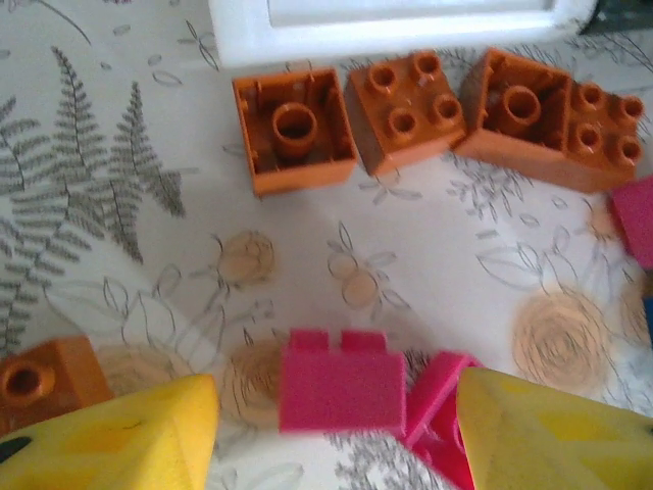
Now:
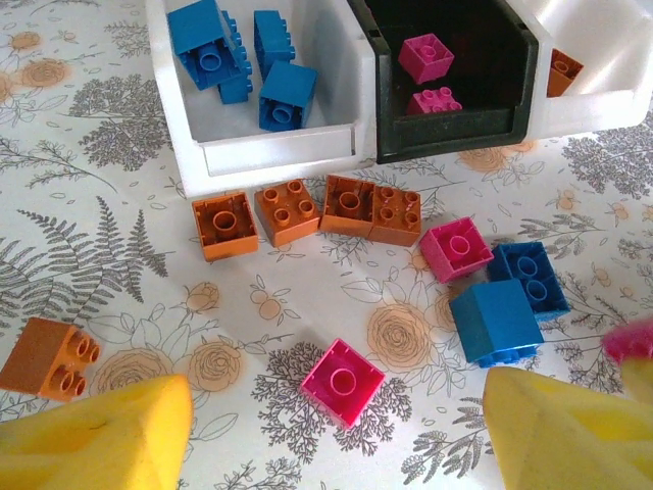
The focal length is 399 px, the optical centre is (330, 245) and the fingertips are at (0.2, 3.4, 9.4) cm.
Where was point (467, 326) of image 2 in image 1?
out of view
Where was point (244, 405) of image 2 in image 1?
[313, 452]
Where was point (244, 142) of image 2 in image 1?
out of view
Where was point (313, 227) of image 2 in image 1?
[444, 146]
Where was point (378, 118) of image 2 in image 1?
out of view
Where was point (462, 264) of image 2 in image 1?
out of view
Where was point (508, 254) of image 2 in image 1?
out of view
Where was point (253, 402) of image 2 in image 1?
[328, 448]
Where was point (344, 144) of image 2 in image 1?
out of view
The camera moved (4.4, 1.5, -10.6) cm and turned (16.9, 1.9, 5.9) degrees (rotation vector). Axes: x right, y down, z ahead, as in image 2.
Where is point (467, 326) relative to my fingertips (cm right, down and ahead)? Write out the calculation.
Same point in image 1: out of view, so can't triangulate
Depth by eye ≈ 23.1 cm
Right of the camera = (x − centre x) × depth ÷ focal length = (467 − 330) × 23.1 ÷ 399 = 7.9 cm
Down from the camera = (y − centre y) × depth ÷ focal length = (326 − 245) × 23.1 ÷ 399 = 4.7 cm
Offset = (right, down, depth) − fingertips = (7.9, 4.7, 23.1) − (0.2, 3.4, 9.4) = (7.7, 1.3, 13.7) cm
Between the fingers? no
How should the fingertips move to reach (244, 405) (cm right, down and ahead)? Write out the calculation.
Same point in image 1: (313, 452)
Lens distortion: small
Without the rotation = (313, 452) rotated by (-16.9, -1.9, -5.9) degrees = (328, 637)
Shift in y = 637 − 405 = 232 px
Pixels from centre = 637 − 245 = 392 px
Depth = (focal length × move down − pixels from centre × move ahead) ÷ shift = (399 × 1.5 − 392 × (-10.6)) ÷ 232 = (598.5 − (-4155.2)) ÷ 232 = 4753.7 ÷ 232 = 20.5 cm
Right of the camera = (x − centre x) × depth ÷ focal length = (244 − 330) × 20.5 ÷ 399 = -4.4 cm
Down from the camera = (y − centre y) × depth ÷ focal length = (405 − 245) × 20.5 ÷ 399 = 8.2 cm
Offset = (right, down, depth) − fingertips = (-4.4, 8.2, 20.5) − (0.2, 3.4, 9.4) = (-4.6, 4.8, 11.1) cm
Between the fingers? no
